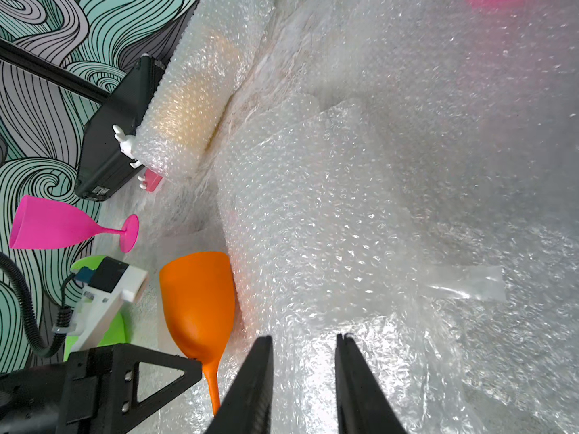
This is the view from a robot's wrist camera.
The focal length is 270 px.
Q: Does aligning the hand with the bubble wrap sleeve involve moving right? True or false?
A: False.
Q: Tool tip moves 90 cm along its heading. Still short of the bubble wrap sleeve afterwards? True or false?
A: False.
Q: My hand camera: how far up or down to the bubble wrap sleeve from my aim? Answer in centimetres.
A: Up 4.8 cm.
